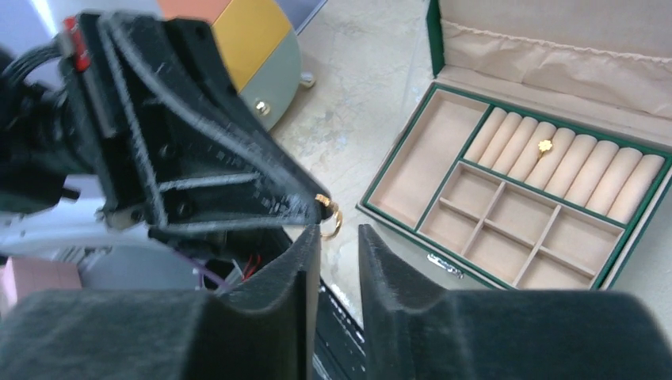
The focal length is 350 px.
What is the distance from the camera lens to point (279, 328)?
0.066 meters

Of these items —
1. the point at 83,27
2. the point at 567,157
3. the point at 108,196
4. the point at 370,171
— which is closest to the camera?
the point at 83,27

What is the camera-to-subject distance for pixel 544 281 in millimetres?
287

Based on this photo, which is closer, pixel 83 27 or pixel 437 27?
pixel 83 27

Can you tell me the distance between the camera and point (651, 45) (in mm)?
240

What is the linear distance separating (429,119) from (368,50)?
0.646 ft

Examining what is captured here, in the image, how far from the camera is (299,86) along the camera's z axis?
0.562 meters

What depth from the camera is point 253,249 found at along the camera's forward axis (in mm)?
474

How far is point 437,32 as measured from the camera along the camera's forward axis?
1.126 ft

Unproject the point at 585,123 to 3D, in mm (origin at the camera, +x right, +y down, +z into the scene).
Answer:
(209, -62, 293)

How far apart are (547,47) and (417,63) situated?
0.205 m

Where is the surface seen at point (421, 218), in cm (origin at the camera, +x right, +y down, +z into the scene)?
(7.7, 2.3, 33.7)

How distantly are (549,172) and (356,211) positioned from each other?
22.1cm

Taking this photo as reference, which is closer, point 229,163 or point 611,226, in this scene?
point 229,163

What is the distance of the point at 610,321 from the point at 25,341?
5.4 cm

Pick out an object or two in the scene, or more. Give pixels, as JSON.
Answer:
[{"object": "gold flower ring", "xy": [544, 146]}, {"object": "small gold ring", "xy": [330, 219]}]

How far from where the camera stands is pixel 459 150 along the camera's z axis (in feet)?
1.181

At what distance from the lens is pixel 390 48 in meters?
0.498
